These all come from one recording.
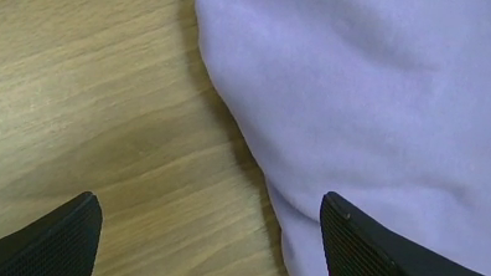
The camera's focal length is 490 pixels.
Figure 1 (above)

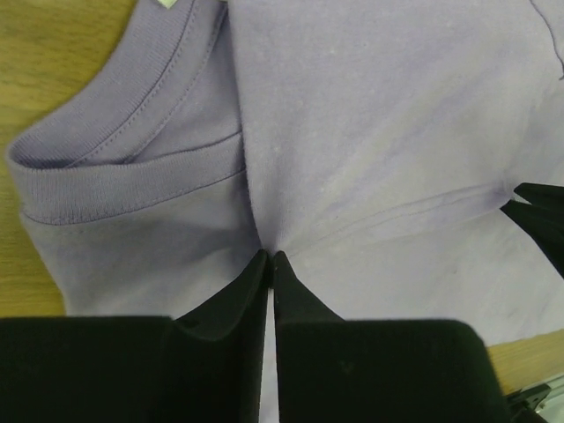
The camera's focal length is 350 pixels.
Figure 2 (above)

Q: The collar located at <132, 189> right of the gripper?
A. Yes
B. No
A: B
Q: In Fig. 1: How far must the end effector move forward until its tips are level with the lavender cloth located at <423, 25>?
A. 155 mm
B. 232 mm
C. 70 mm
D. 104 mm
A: D
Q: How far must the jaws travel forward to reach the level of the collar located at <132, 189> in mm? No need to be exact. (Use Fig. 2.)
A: 7 mm.
